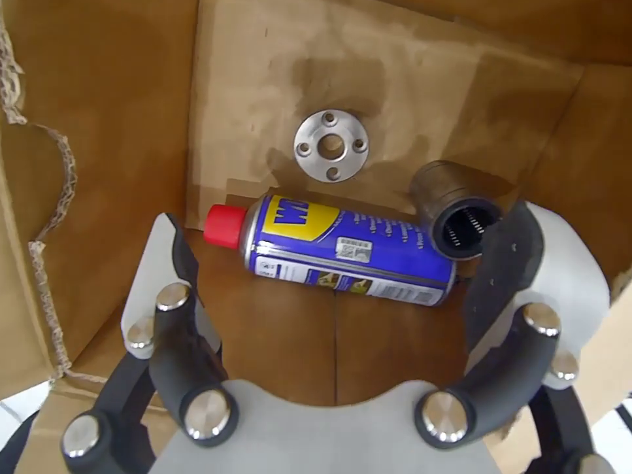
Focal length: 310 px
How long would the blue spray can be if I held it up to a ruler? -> roughly 192 mm
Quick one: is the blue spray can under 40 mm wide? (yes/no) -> no
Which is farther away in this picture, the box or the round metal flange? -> the round metal flange
